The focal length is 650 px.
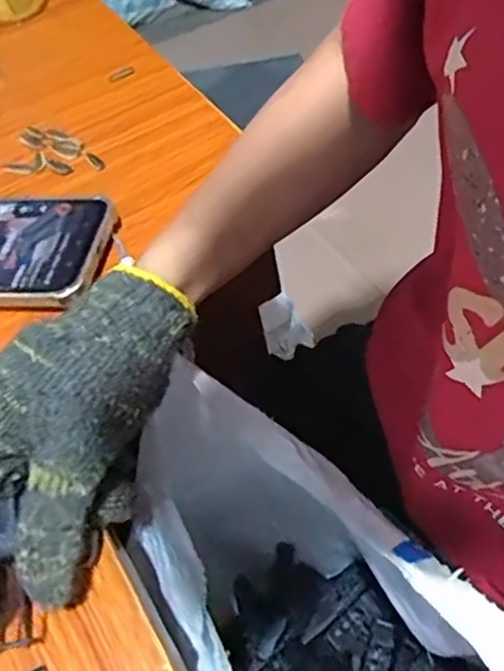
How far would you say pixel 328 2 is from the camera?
5.703 ft

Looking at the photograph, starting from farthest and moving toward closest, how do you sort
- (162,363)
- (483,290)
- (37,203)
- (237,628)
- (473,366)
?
1. (237,628)
2. (37,203)
3. (162,363)
4. (473,366)
5. (483,290)

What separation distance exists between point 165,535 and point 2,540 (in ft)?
0.30

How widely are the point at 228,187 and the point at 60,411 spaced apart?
0.428ft

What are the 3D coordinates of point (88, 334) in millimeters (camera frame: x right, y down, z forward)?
(-66, -2, 285)

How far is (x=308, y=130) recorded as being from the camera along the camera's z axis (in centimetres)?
33.3

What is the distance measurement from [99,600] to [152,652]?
33 millimetres

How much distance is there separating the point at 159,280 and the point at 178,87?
0.28 m

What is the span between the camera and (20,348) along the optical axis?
28.1cm

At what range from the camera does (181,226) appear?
31.6cm

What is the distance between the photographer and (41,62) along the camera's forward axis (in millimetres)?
553

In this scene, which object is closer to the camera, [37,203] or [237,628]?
[37,203]

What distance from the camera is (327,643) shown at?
0.47 metres

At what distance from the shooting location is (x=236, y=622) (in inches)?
20.79

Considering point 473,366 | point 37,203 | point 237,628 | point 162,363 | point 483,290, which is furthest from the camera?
point 237,628

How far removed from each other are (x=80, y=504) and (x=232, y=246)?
0.440 ft

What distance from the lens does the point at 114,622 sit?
0.30 metres

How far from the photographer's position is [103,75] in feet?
1.77

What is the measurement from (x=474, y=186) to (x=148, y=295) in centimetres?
16.7

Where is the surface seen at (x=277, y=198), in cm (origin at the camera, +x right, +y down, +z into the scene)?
(1.4, -7.1, 33.0)

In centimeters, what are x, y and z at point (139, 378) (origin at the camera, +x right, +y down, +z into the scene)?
(-4.6, 1.7, 29.0)

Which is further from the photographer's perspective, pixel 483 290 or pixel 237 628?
pixel 237 628

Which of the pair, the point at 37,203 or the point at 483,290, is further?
the point at 37,203
